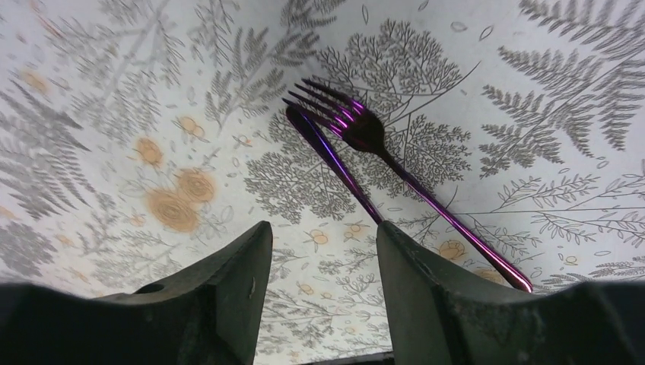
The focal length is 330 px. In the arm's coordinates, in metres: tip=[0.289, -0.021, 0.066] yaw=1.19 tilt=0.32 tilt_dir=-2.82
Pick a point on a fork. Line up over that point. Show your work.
Fork: at (352, 122)
Where the gripper would land: (346, 157)
Offset right in the picture ≈ 0.003 m
Offset up in the picture ≈ 0.025 m
Picture right, in the arm's axes = (cos(yaw), sin(yaw)) = (cos(1.19), sin(1.19)) = (0.372, 0.928)
Picture up, in the arm's axes = (-sin(yaw), cos(yaw)) = (-0.928, 0.372)
Move = offset right * picture right + offset up * picture up = 0.003 * (0.372, 0.928) + 0.025 * (-0.928, 0.372) = (-0.022, 0.012) m
Target = tip + move = (0.289, -0.021) + (-0.022, 0.012) = (0.267, -0.009) m
Length of the move = sqrt((-0.022)^2 + 0.012^2) = 0.025 m
Lined up already (within 0.02 m)? 0.025 >= 0.02, so no
